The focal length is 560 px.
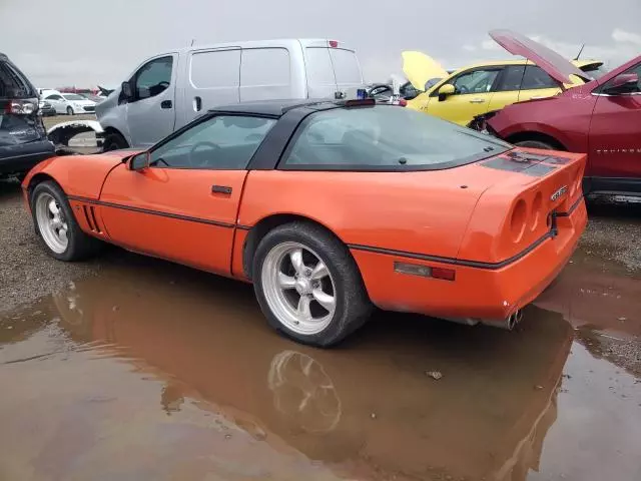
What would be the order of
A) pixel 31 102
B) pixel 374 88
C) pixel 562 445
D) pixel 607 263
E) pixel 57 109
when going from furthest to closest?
pixel 57 109 > pixel 374 88 > pixel 31 102 > pixel 607 263 > pixel 562 445

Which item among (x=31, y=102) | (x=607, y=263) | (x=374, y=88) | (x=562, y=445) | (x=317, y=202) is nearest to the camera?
(x=562, y=445)

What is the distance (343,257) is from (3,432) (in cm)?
162

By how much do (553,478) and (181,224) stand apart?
2318 mm

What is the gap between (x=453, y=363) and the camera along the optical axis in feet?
9.14

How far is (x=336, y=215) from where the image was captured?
2.69 m

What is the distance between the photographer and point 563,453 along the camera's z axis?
6.93 feet

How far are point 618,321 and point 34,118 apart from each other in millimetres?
6561

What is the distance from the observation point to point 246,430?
2301 mm

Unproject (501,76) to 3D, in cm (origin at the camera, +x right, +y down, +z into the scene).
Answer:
(234, -212, 731)

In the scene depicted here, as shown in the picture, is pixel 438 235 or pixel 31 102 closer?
pixel 438 235

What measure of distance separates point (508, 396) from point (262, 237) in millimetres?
1440

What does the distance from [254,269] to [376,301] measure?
2.42ft

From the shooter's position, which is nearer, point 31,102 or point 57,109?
point 31,102

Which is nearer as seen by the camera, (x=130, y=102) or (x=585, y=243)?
(x=585, y=243)

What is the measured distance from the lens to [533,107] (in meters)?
5.32

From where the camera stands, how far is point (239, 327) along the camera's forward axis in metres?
3.22

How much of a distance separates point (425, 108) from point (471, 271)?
5986 mm

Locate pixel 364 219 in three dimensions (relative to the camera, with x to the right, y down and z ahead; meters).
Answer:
(0.20, -0.09, 2.60)

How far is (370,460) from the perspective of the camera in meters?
2.11

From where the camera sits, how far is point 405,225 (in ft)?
8.16

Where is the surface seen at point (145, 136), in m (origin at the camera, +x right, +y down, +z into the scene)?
(-2.36, -1.40, 7.62)

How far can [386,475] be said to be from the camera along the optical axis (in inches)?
79.7
